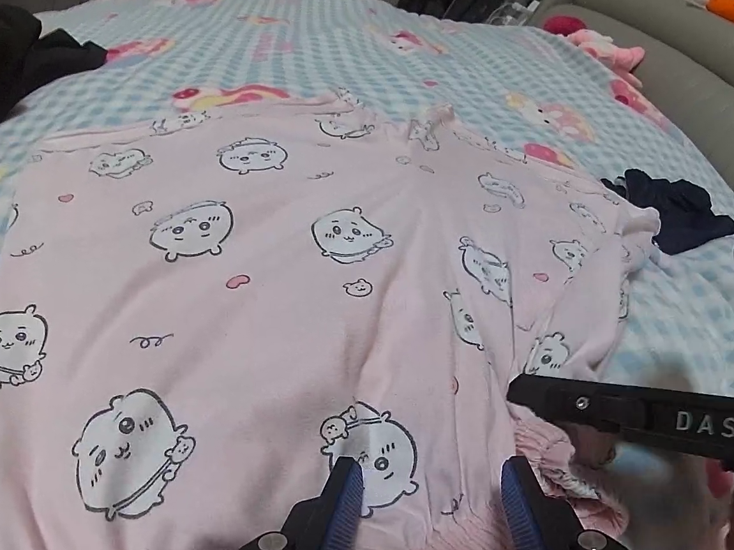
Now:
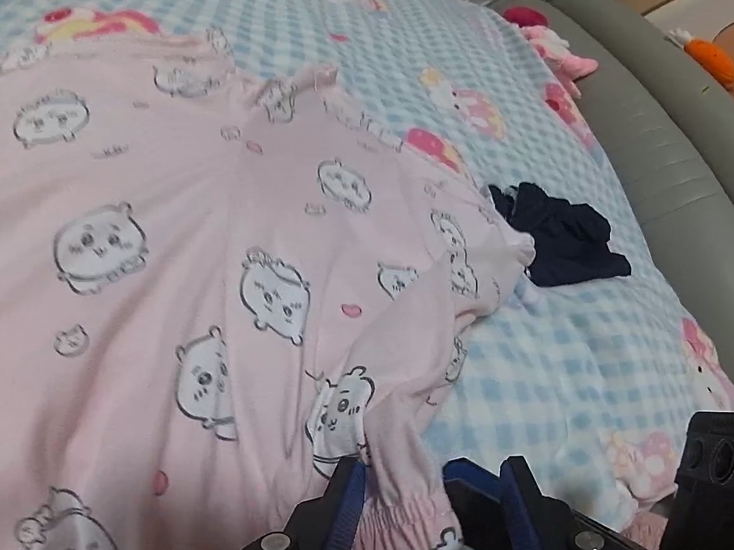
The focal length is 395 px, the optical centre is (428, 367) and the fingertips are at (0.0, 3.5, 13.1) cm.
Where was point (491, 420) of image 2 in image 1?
[668, 349]
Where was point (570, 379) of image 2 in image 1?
[715, 325]
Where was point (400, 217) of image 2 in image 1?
[550, 209]
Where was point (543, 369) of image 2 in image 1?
[693, 315]
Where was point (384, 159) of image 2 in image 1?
[519, 169]
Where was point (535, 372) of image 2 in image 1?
[687, 317]
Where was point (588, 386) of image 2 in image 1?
[731, 330]
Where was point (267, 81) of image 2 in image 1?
[409, 122]
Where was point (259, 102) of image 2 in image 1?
[411, 137]
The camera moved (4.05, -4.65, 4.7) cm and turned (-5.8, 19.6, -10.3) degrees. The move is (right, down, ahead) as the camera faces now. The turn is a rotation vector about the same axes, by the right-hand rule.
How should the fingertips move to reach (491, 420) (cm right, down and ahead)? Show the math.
Same point in image 1: (668, 349)
Lens distortion: large, but it has little effect on this depth
Corrected for the turn = (668, 349) rotated by (5.8, -19.6, 10.3) degrees = (514, 340)
Shift in y = 340 - 420 = -80 px
Pixels from centre = 340 - 367 = -27 px
Depth = (focal length · move down - pixels from centre · move ahead) / shift = (395 · (-4.65) - (-27) · 4.7) / (-80) = (-1836.75 - (-126.9)) / (-80) = -1709.85 / (-80) = 21.4 cm
Right of the camera = (x - centre x) · depth / focal length = (491 - 428) · 21.4 / 395 = 3.4 cm
Down from the camera = (y - centre y) · depth / focal length = (420 - 367) · 21.4 / 395 = 2.9 cm
From the fingertips = (right, down, depth) - fingertips = (3.4, 2.9, 21.4) - (0.0, 3.5, 13.1) = (3.4, -0.6, 8.3) cm
Between the fingers? no
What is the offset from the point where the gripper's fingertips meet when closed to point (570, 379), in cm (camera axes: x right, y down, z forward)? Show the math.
Same point in image 1: (715, 325)
Lens distortion: large, but it has little effect on this depth
Corrected for the turn = (715, 325) rotated by (5.8, -19.6, 10.3) degrees = (552, 327)
Shift in y = 327 - 379 = -52 px
Pixels from centre = 327 - 367 = -40 px
Depth = (focal length · move down - pixels from centre · move ahead) / shift = (395 · (-4.65) - (-40) · 4.7) / (-52) = (-1836.75 - (-188)) / (-52) = -1648.75 / (-52) = 31.7 cm
Right of the camera ≈ 12.0 cm
Down from the camera ≈ 1.0 cm
From the fingertips = (right, down, depth) - fingertips = (12.0, 1.0, 31.7) - (0.0, 3.5, 13.1) = (12.0, -2.5, 18.6) cm
Between the fingers? no
